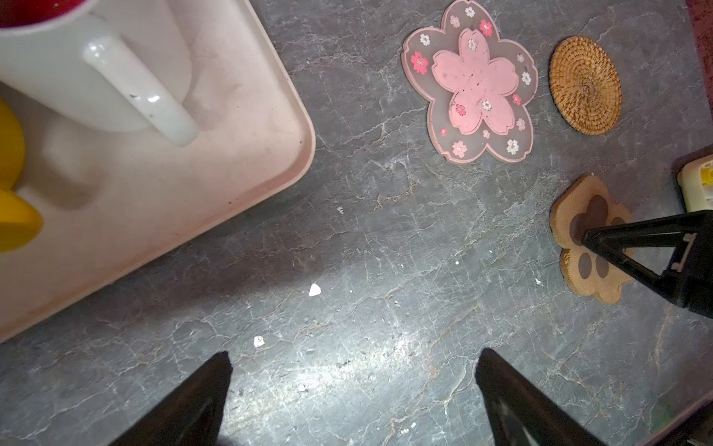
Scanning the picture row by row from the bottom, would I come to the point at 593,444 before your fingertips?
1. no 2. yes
2

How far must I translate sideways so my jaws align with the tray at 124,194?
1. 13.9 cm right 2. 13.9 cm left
2

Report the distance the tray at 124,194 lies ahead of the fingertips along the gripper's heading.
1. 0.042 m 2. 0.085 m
2

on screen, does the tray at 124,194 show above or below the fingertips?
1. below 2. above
2

